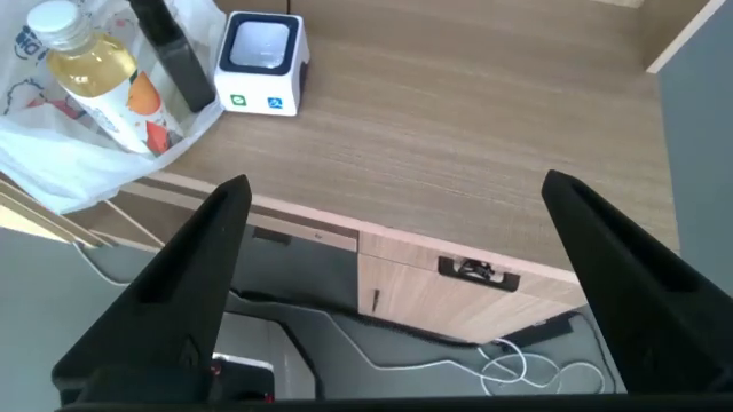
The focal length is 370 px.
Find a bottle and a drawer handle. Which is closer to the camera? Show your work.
Bottle: pixel (93, 64), depth ≈ 31.7 cm
Drawer handle: pixel (474, 272), depth ≈ 48.4 cm
Compare the depths: 31.7 < 48.4
Closer: bottle
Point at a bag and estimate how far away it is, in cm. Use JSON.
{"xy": [64, 160], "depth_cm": 36.8}
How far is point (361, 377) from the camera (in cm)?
102.0
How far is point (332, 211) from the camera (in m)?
0.427
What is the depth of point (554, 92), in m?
0.522
